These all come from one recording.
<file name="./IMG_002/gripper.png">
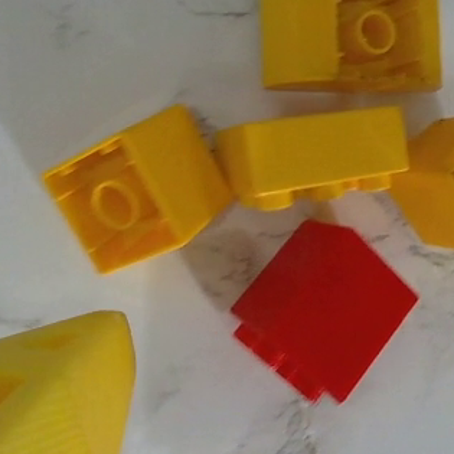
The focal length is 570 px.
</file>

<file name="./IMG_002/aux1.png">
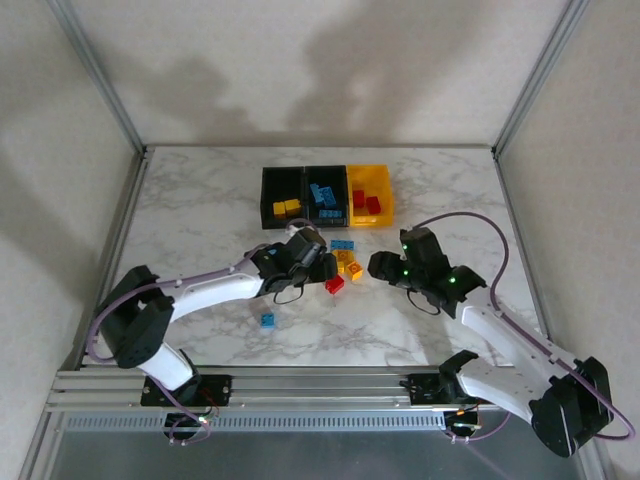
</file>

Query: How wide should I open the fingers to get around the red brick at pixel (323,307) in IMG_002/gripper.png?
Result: around 0.043 metres
